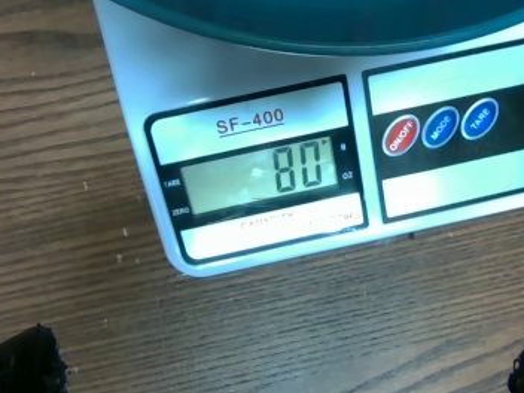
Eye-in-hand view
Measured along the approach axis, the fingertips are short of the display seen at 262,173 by 0.084 m.
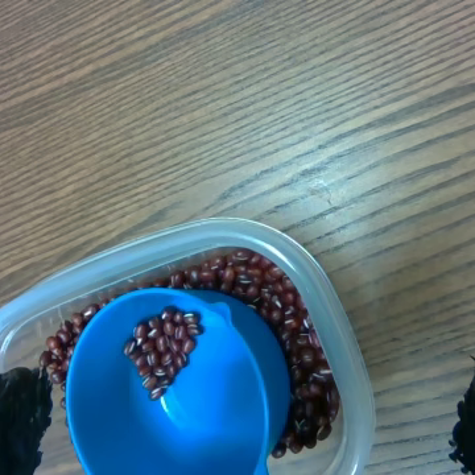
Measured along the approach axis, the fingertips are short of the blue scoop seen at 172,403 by 0.079 m.
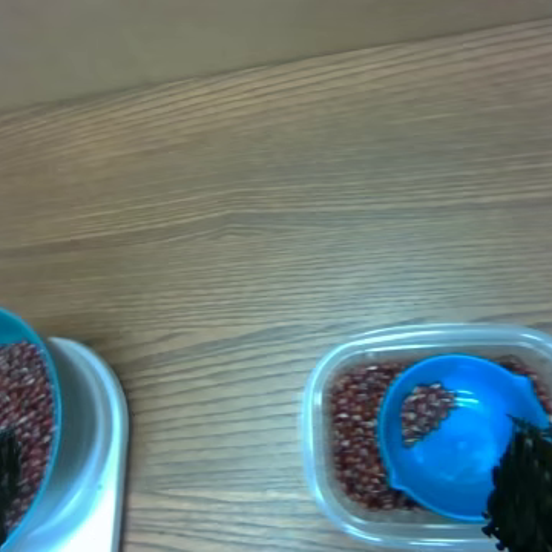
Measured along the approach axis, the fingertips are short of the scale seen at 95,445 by 0.196 m.
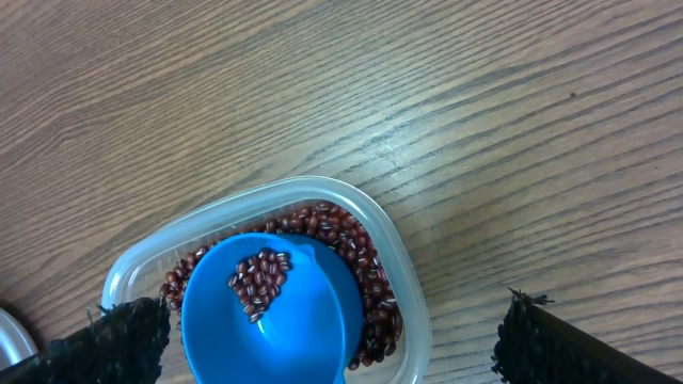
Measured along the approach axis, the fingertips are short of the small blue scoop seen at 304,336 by 0.072 m.
